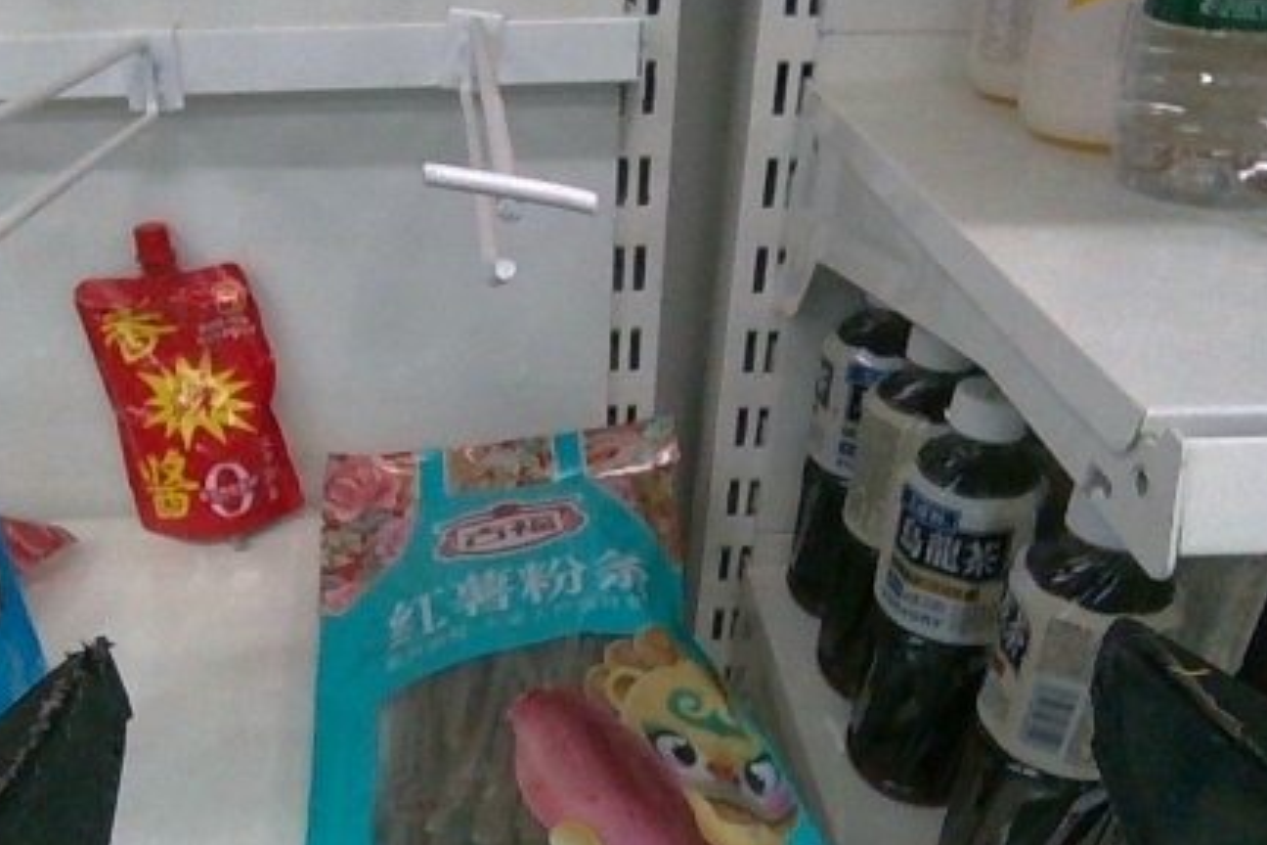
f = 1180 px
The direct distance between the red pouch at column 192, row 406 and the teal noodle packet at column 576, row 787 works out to 31 centimeters.
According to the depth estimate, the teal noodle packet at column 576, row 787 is 44 centimeters from the camera.
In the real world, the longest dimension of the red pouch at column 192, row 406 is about 18 centimeters.
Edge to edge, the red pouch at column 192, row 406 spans 9 centimeters.
